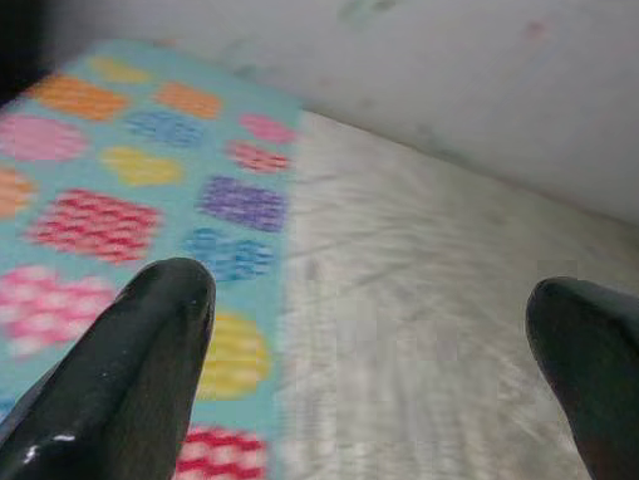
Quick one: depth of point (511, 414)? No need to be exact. Around 650 mm
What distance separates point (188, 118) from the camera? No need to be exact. Around 1020 mm
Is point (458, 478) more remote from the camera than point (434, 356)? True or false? False
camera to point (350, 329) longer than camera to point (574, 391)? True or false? True
